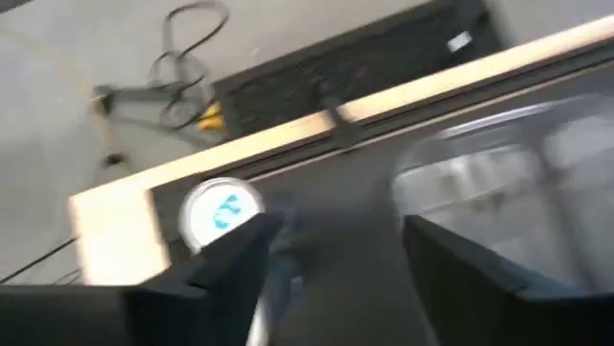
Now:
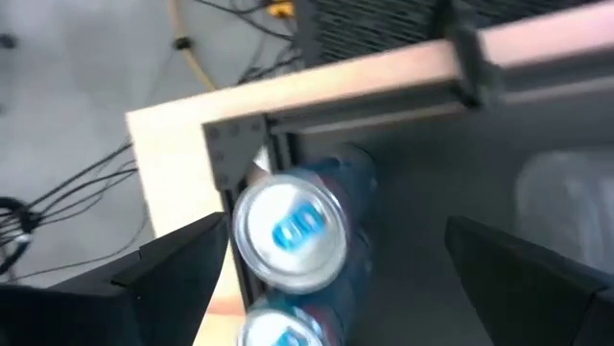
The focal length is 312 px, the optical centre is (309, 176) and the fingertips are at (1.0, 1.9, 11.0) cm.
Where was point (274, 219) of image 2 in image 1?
[215, 210]
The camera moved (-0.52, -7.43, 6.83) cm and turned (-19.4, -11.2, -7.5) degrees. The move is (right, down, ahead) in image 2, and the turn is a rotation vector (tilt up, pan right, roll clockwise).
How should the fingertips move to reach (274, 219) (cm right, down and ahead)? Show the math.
Match in image 1: (215, 210)
Lens distortion: small
Corrected for the turn = (215, 210) rotated by (19.4, 11.2, 7.5) degrees = (281, 95)
Shift in y = 95 - 219 = -124 px
Pixels from centre = 95 - 176 = -81 px
Depth = (focal length · move down - pixels from centre · move ahead) / shift = (312 · (-7.43) - (-81) · 6.83) / (-124) = (-2318.16 - (-553.23)) / (-124) = -1764.93 / (-124) = 14.2 cm
Right of the camera = (x - centre x) · depth / focal length = (274 - 309) · 14.2 / 312 = -1.6 cm
Down from the camera = (y - centre y) · depth / focal length = (219 - 176) · 14.2 / 312 = 2.0 cm
From the fingertips = (right, down, depth) - fingertips = (-1.6, 2.0, 14.2) - (1.0, 1.9, 11.0) = (-2.6, 0.1, 3.2) cm
Between the fingers? no
